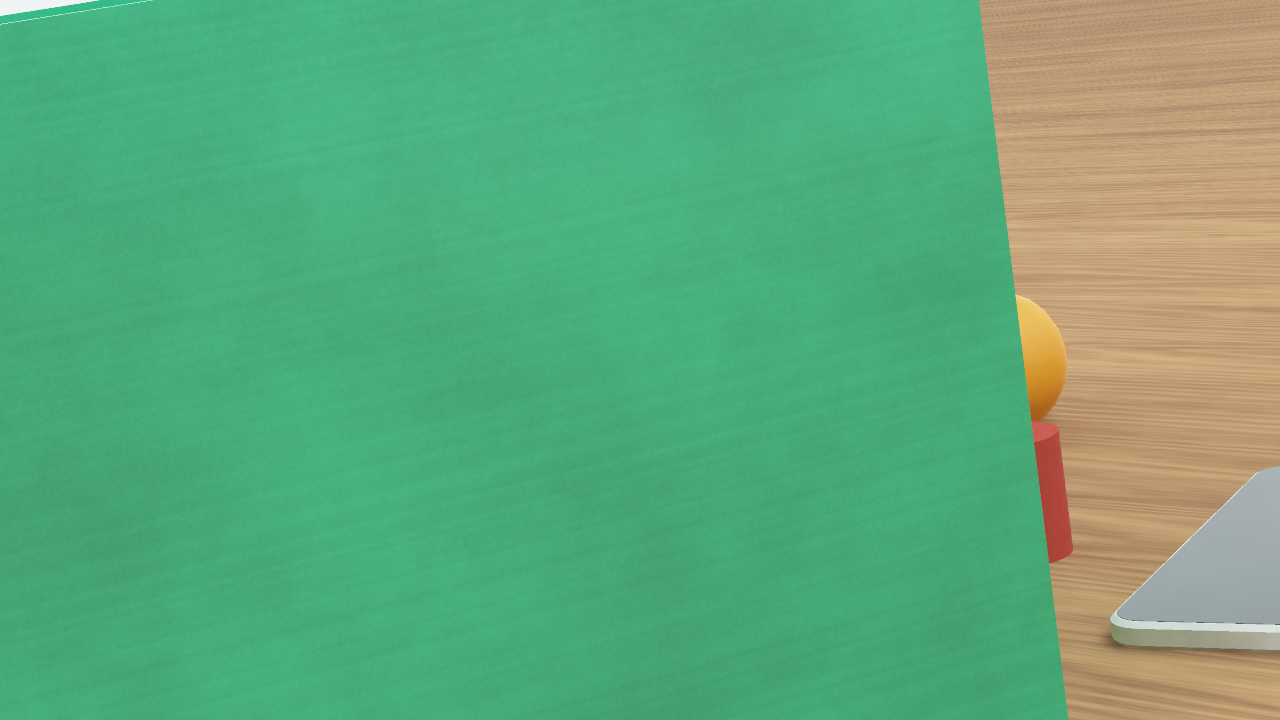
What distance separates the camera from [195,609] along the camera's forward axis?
0.495m

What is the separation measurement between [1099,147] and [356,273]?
1298 mm

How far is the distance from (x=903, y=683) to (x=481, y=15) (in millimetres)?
188

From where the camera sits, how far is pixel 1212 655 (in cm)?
65.4

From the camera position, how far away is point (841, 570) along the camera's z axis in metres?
0.556

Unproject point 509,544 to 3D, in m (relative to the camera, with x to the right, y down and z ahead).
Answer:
(-0.029, 0.040, 0.521)

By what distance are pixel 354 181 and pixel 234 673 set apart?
0.106 metres

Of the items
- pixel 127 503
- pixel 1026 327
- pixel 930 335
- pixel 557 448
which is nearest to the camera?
pixel 127 503

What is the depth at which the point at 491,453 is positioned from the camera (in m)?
0.517

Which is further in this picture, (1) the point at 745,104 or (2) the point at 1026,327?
(2) the point at 1026,327

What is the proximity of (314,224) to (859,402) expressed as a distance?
0.137 meters

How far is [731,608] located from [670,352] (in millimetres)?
62

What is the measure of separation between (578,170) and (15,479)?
0.135 m

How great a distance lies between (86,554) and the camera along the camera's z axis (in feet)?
1.590

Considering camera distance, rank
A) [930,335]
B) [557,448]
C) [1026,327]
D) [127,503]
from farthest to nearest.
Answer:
[1026,327] > [930,335] > [557,448] > [127,503]

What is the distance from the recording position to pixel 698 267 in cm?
53.2

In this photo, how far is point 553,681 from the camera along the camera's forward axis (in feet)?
1.737

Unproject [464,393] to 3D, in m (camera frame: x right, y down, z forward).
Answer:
(-0.038, 0.007, 0.513)

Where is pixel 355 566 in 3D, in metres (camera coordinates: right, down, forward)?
(-0.061, 0.044, 0.508)

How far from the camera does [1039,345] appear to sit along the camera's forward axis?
90.6 centimetres

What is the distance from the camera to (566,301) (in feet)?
1.707

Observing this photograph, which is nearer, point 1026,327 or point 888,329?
point 888,329
